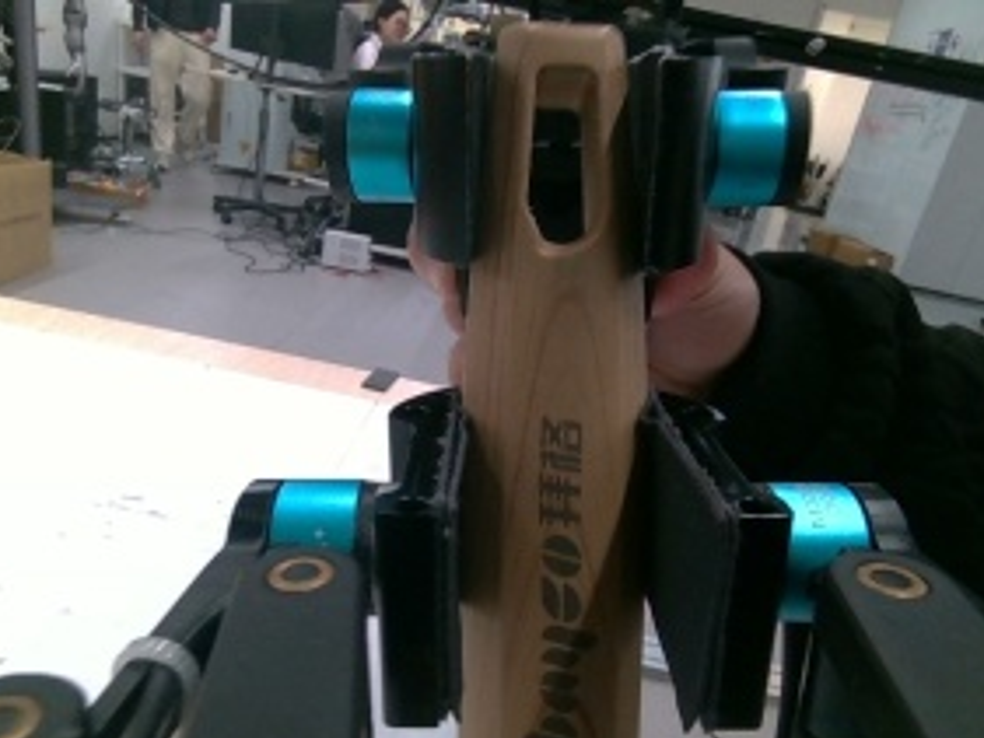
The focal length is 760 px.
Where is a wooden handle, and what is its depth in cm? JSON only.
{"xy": [555, 320], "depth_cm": 8.1}
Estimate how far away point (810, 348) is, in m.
0.242
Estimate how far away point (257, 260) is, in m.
3.135
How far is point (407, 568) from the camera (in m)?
0.074
